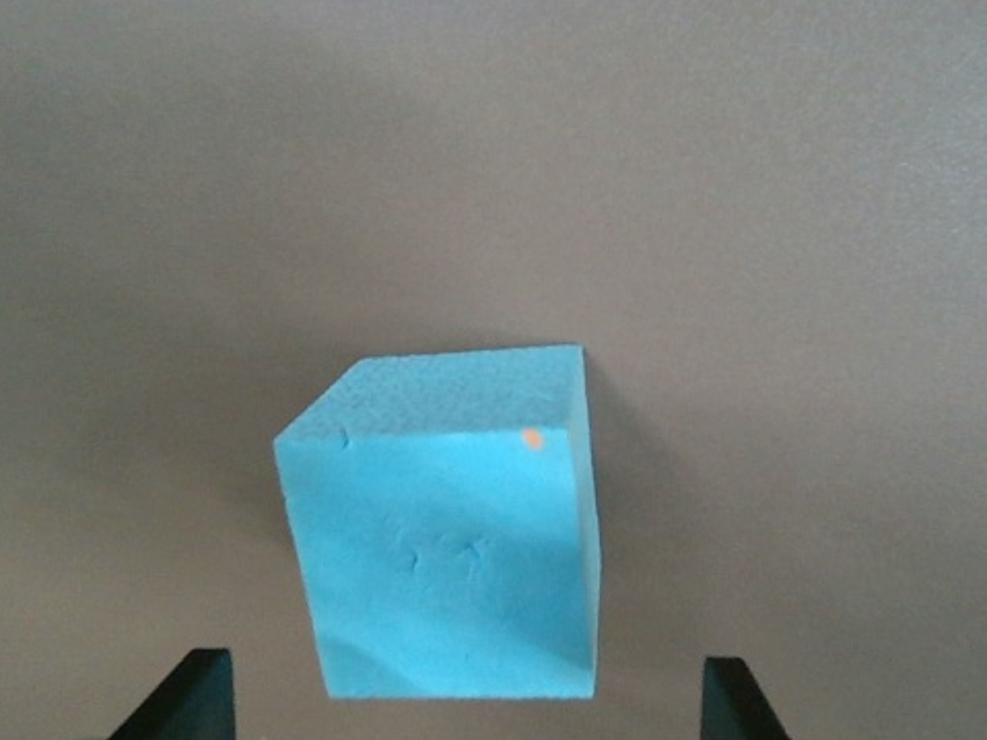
| lateral move to align with the blue block at column 448, row 532 | left: 0.3 centimeters |
| in-hand camera vertical offset from the gripper's centerline to the blue block at column 448, row 532 | up: 3.6 centimeters |
